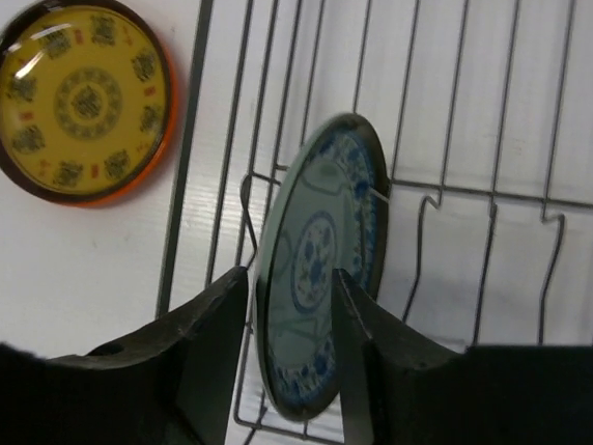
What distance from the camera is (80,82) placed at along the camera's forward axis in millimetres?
304

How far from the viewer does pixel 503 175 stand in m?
0.260

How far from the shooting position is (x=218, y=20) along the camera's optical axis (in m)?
0.297

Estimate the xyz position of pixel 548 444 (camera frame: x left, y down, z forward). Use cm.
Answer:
(-1.8, 1.6, 2.9)

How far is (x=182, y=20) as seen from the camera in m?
0.301

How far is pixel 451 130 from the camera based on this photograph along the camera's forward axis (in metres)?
0.266

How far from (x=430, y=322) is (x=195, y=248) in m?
0.170

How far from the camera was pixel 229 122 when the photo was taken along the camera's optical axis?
0.292m

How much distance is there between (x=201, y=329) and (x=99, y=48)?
0.290 m

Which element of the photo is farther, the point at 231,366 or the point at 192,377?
the point at 231,366

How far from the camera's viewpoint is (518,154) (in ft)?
0.849

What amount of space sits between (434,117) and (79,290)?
286mm

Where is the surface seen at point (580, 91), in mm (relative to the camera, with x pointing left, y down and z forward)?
(-180, -83, 254)

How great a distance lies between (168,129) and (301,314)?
0.177 metres

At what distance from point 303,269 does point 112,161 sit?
0.196m

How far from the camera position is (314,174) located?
0.174 m

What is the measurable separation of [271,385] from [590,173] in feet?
0.775

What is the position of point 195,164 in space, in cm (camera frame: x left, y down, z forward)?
(7.3, -4.2, 29.6)

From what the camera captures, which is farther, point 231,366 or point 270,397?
point 270,397

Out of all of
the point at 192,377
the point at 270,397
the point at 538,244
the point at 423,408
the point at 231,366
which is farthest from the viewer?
the point at 538,244

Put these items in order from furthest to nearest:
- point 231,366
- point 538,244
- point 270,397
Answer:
point 538,244 → point 270,397 → point 231,366

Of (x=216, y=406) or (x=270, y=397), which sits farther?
(x=270, y=397)

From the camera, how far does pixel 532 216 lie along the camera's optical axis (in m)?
0.256
